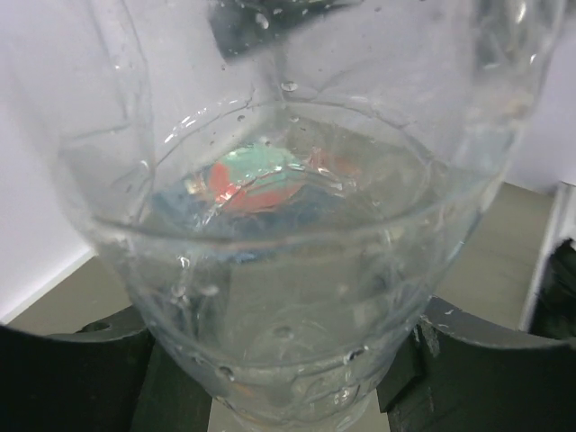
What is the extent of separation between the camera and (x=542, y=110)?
66.2 cm

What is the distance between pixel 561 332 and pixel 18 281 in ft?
2.913

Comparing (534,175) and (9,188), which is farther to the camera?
(534,175)

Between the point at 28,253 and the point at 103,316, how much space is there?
7.01 inches

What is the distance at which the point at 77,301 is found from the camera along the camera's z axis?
62.0cm

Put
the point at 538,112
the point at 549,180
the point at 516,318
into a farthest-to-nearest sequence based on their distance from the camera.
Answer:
the point at 549,180 > the point at 538,112 > the point at 516,318

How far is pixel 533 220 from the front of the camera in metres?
0.683

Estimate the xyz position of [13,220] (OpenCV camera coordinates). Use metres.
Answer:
(-0.462, 0.006, 0.574)

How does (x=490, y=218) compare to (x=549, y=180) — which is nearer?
(x=490, y=218)

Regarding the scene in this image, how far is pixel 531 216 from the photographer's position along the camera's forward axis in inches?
27.28

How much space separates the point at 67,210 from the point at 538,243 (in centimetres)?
86.3

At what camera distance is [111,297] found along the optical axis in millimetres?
620

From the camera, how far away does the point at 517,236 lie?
2.169ft

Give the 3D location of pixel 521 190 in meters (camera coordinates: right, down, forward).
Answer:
(0.490, -0.056, 0.745)

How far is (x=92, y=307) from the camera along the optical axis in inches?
24.00

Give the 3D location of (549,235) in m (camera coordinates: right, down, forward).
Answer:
(0.483, 0.035, 0.653)

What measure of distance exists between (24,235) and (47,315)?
14.4cm

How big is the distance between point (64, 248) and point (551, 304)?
84.7 centimetres

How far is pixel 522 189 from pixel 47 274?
97.3 cm

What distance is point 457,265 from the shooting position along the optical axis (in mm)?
623

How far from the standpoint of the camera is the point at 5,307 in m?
0.613

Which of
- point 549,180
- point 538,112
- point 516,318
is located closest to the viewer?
point 516,318

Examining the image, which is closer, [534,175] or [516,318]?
[516,318]
